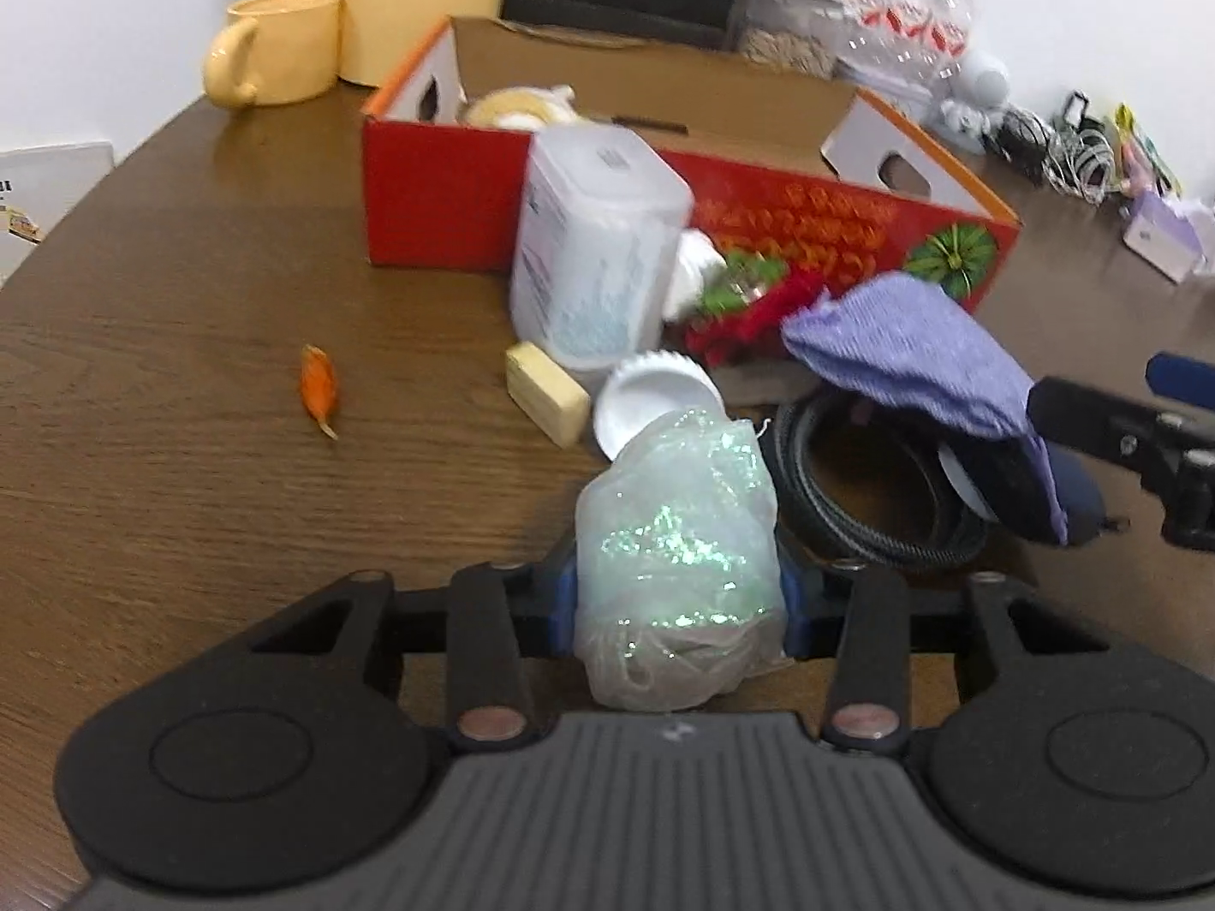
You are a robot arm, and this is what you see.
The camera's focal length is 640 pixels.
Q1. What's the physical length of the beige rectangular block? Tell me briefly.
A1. I'd say 1.5 in.

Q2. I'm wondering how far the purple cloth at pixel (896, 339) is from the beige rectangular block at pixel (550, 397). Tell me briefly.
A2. Around 4.7 in.

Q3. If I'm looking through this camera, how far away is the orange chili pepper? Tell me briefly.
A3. Looks like 7.6 in.

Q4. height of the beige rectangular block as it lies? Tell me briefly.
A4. I'd say 0.9 in.

